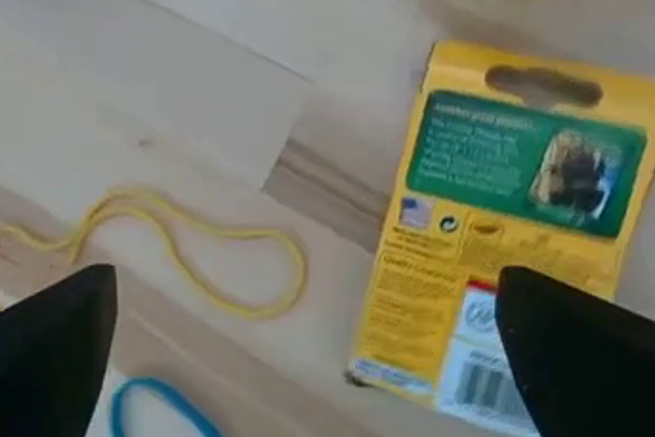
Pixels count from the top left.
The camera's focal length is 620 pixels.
Measured sideways from the fingers, the position of the yellow printed card packet at (535,144) is 7.5 cm right.
The fingertips would draw level with the yellow printed card packet at (535,144) after a forward move of 8.1 cm.
